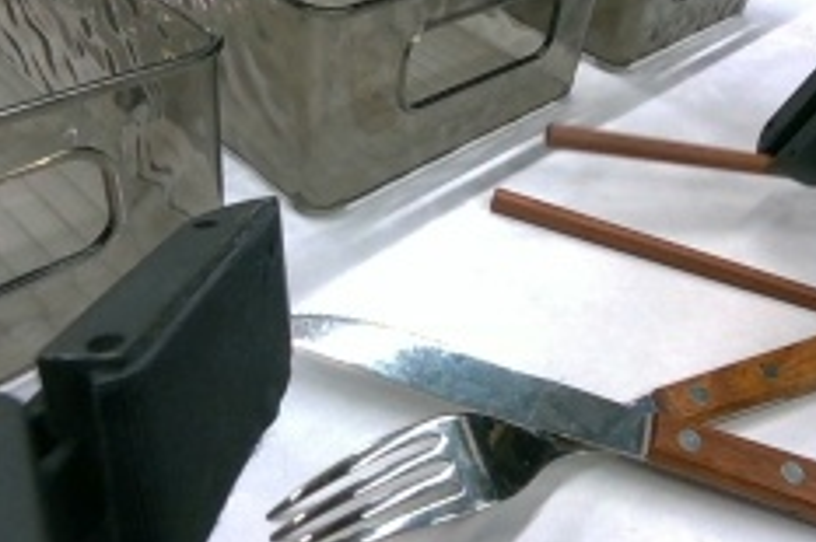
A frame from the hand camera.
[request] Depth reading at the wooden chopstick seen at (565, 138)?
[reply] roughly 30.1 cm
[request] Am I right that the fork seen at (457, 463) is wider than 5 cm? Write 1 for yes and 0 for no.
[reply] 0
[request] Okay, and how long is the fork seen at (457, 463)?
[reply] roughly 6.6 cm
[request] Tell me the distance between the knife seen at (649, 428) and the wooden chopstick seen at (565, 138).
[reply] roughly 13.5 cm
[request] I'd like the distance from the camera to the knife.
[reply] roughly 19.4 cm
